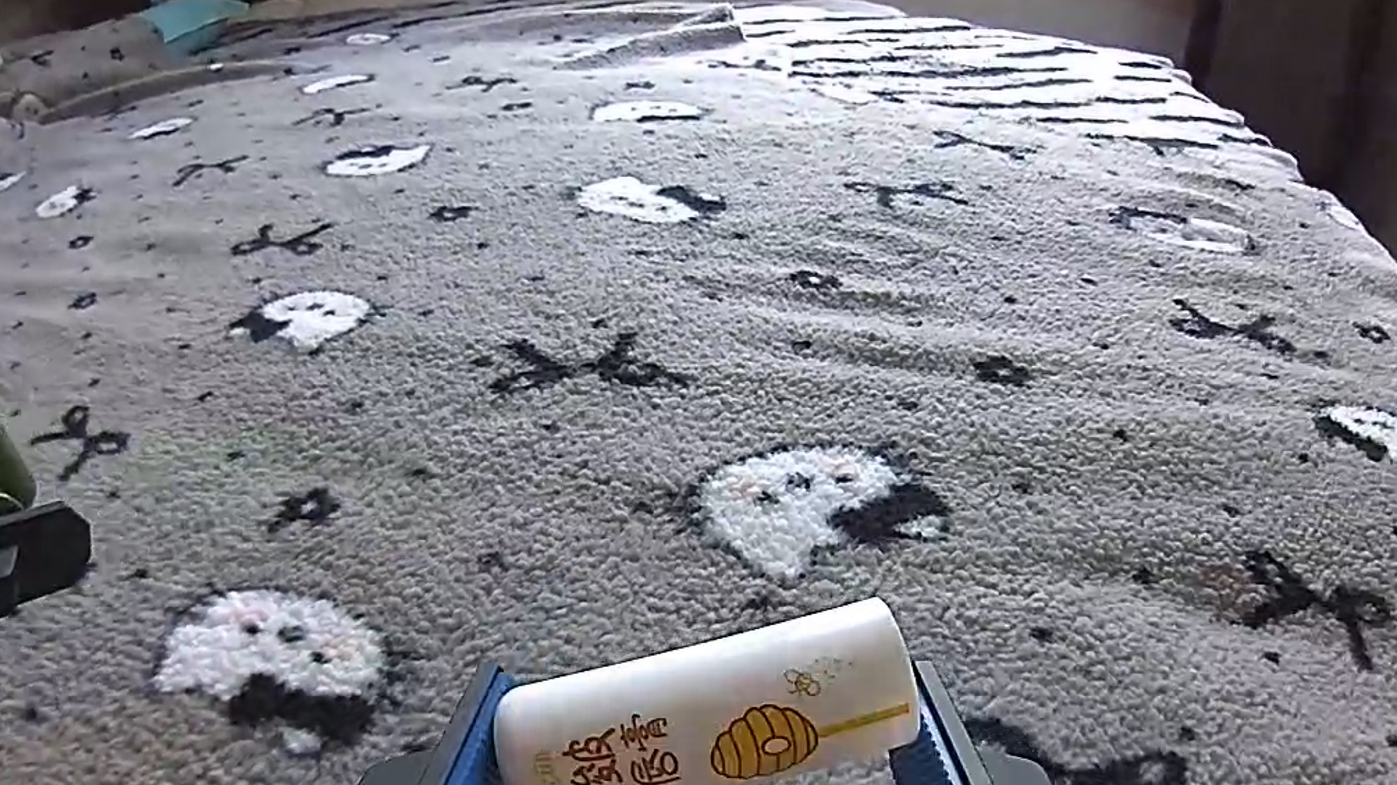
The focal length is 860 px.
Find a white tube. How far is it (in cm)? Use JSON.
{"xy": [710, 718], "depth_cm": 9.7}
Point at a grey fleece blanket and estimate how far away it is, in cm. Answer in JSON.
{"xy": [432, 341], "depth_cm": 43.0}
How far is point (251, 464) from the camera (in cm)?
36.1
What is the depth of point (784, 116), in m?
0.68
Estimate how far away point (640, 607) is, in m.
0.30
